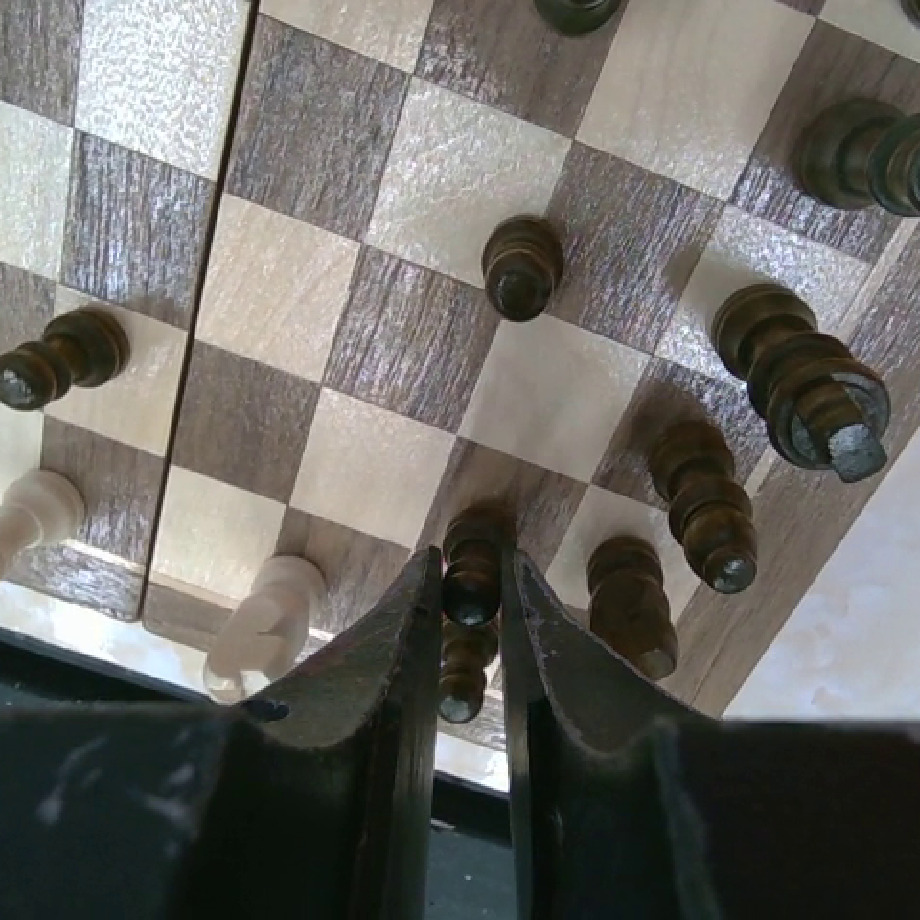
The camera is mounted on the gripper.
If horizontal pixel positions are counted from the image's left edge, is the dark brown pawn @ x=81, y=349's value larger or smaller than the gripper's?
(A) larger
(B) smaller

(B)

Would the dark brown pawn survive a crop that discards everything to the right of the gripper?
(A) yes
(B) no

(A)

